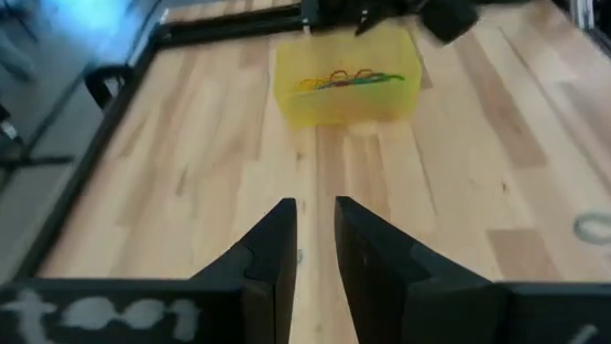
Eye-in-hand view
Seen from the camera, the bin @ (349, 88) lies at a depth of 439 millimetres.
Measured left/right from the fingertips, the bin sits 67 millimetres to the right.
